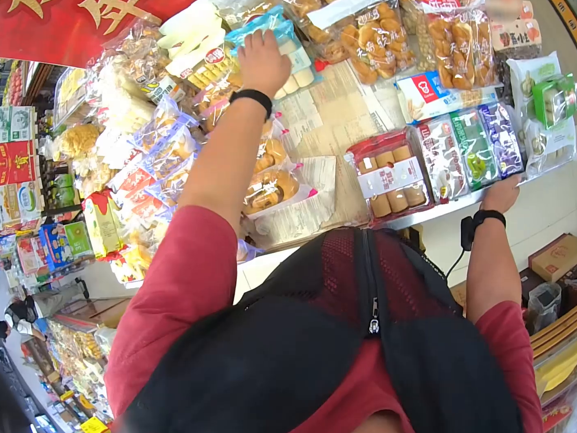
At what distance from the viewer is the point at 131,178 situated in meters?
0.61

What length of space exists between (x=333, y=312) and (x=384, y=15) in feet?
1.70

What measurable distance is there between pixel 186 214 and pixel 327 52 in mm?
454

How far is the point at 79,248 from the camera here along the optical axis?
1.44m

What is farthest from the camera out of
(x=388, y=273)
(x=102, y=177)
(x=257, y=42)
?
(x=102, y=177)

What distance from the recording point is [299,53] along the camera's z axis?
0.46 meters

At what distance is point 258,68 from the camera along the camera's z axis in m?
0.37

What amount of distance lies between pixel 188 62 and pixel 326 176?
435 mm

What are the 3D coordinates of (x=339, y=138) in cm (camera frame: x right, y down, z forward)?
(11.9, -17.8, 55.0)

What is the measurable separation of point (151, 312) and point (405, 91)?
556 mm

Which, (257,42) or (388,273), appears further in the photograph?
(257,42)

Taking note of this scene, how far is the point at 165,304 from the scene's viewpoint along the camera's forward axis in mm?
185

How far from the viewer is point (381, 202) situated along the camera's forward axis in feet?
1.59

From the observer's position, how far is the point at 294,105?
567 millimetres

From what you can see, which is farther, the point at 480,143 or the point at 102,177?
the point at 102,177

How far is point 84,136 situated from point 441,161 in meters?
1.00

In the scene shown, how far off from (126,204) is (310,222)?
1.814ft

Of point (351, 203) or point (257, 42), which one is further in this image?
point (351, 203)

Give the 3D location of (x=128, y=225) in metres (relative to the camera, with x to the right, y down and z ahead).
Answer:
(-0.498, 0.034, 0.668)

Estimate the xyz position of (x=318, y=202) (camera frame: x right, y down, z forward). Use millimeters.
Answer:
(71, -33, 599)

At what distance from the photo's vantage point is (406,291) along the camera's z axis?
24.3cm

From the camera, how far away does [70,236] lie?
4.473 ft

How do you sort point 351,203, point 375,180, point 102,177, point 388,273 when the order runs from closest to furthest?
1. point 388,273
2. point 375,180
3. point 351,203
4. point 102,177
